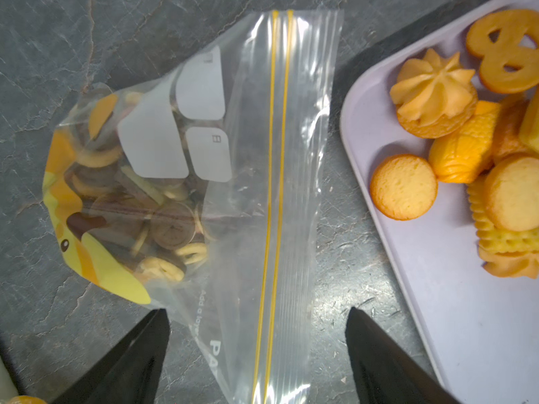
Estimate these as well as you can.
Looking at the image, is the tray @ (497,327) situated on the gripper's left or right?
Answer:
Right.
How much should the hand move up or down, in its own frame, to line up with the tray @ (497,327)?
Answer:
7.1 centimetres down.
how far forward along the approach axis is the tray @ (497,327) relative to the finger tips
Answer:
Around 4.6 centimetres.
